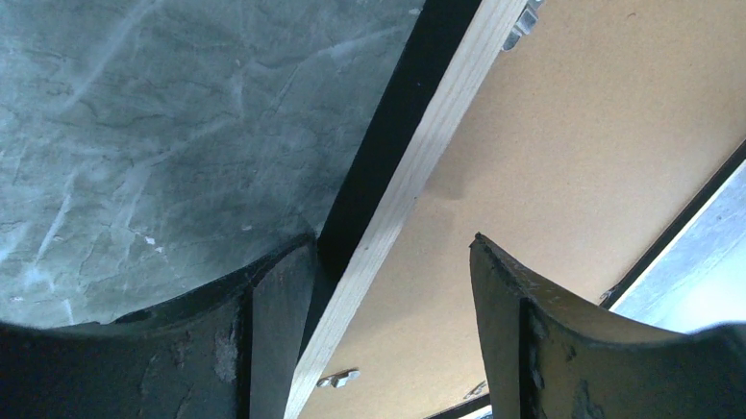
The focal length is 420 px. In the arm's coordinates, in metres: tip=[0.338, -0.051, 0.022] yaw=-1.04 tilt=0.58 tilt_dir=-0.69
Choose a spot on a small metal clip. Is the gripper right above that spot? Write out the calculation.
Small metal clip: pixel (528, 12)
Where the gripper would land: (389, 239)
Gap right in the image ~ 0.053 m
Gap up in the image ~ 0.070 m
Image right, in the arm's axes = (cos(yaw), sin(yaw)) = (cos(-1.04), sin(-1.04)) = (0.506, -0.862)
Image up, in the arm's axes = (-sin(yaw), cos(yaw)) = (0.862, 0.506)
Move = gap right * image right + gap up * image up = 0.053 * (0.506, -0.862) + 0.070 * (0.862, 0.506) = (0.087, -0.010) m
New position = tip + move = (0.338, -0.051) + (0.087, -0.010) = (0.425, -0.061) m
Length of the move = sqrt(0.087**2 + (-0.010)**2) = 0.088 m
Lined up (within 0.02 m)? 0.088 >= 0.02, so no
